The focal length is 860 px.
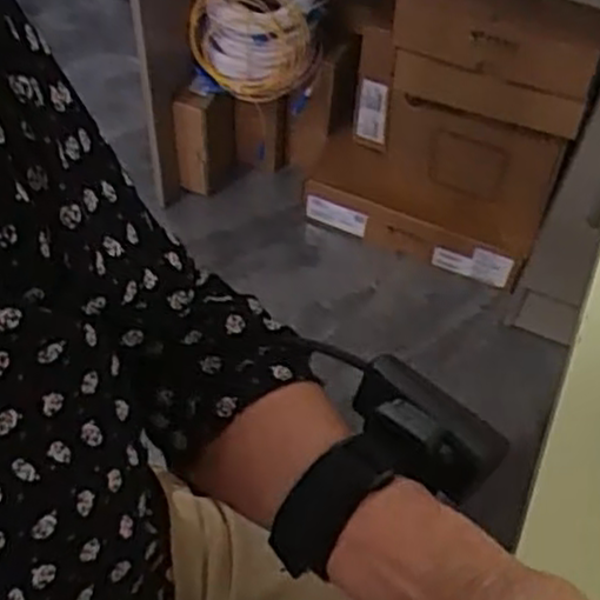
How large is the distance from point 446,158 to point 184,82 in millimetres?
434

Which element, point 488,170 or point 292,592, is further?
point 488,170

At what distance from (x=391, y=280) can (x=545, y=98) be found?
1.458 ft

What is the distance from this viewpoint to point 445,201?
139.0cm

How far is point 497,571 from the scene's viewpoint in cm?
30.8

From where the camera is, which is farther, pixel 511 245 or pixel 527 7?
pixel 511 245

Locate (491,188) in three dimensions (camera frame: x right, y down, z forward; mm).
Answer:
(295, -172, 1313)

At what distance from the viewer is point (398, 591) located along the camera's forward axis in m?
0.33

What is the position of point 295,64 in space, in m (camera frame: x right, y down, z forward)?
(-0.006, -0.350, 1.272)

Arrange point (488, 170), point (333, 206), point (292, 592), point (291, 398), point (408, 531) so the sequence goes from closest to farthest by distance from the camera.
point (408, 531), point (291, 398), point (292, 592), point (488, 170), point (333, 206)

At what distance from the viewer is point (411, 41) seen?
44.61 inches

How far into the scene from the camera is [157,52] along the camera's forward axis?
1349 millimetres

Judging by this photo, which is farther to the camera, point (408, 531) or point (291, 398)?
point (291, 398)

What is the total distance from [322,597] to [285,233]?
958 millimetres

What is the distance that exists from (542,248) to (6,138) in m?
1.06

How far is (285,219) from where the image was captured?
4.868 ft

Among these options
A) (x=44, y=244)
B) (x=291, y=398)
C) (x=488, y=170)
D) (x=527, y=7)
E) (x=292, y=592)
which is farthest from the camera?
(x=488, y=170)

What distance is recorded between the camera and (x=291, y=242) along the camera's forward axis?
1.47 metres

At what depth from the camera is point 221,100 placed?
1361 millimetres

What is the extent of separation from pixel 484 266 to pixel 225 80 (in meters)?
0.50

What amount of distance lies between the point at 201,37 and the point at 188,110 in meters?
0.12

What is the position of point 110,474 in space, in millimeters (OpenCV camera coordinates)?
(-69, 64, 317)

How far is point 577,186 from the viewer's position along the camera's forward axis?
1136 mm
